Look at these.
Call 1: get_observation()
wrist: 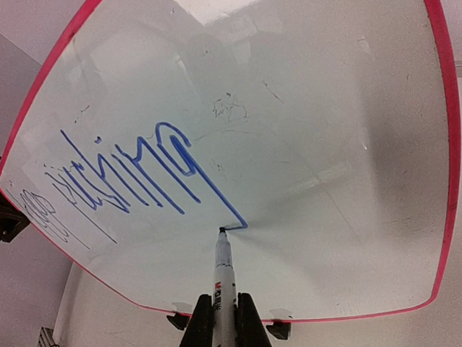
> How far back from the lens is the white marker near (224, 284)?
10.2 cm
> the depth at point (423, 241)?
11.7 cm
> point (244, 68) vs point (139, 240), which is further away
point (139, 240)
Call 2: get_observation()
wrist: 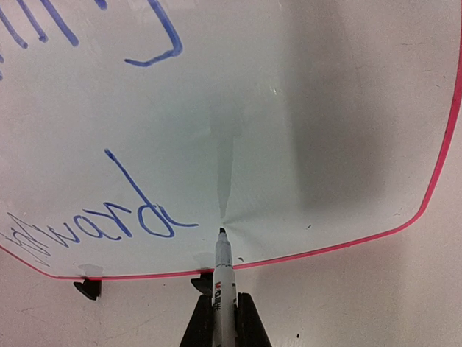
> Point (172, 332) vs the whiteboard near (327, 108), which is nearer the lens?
the whiteboard near (327, 108)
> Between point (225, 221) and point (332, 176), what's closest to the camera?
point (332, 176)
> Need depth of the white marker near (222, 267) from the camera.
10.9 cm
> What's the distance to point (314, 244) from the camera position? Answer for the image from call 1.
14.4 cm
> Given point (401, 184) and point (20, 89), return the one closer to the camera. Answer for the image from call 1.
point (401, 184)
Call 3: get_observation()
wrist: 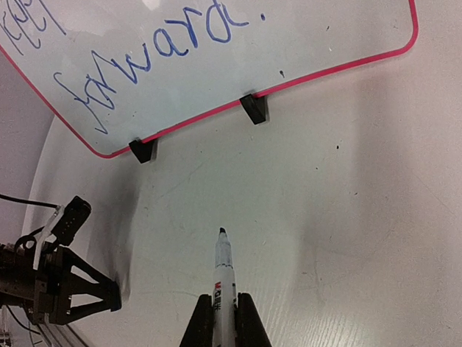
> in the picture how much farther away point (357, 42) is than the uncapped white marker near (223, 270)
7.8 cm
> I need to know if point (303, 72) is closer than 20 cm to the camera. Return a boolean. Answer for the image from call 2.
true
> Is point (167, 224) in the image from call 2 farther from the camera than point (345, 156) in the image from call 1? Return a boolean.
true
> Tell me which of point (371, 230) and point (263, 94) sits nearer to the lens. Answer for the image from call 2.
point (263, 94)
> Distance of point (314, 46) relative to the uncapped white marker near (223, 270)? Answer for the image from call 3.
19.4 cm
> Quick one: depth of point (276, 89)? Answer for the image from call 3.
23.3 cm
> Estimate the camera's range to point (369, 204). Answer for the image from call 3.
18.5 cm
